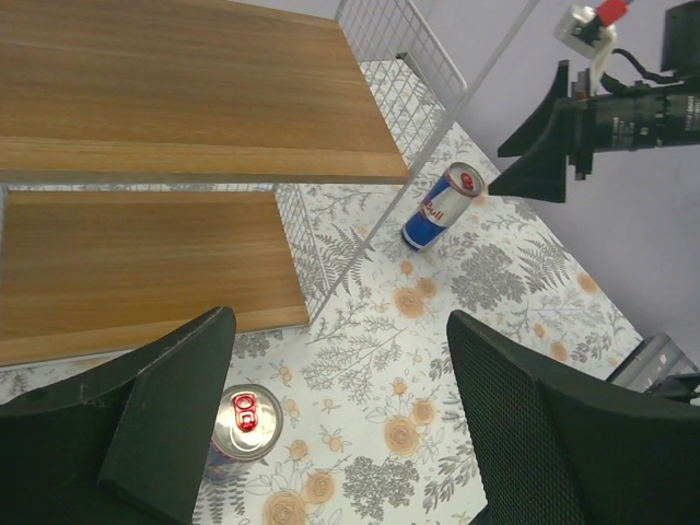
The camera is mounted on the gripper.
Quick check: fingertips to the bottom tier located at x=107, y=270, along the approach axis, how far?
approximately 0.191 m
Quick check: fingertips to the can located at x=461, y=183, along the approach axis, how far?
approximately 0.331 m
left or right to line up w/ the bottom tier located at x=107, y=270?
left
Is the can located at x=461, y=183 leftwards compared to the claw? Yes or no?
no
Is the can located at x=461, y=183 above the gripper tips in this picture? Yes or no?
yes
